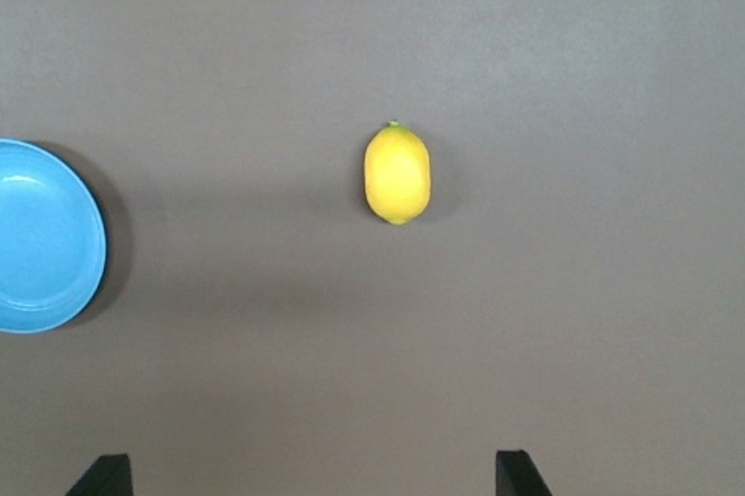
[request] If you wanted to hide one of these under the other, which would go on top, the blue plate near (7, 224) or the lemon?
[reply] The blue plate
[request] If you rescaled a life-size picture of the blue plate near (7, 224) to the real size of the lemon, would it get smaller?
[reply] Yes
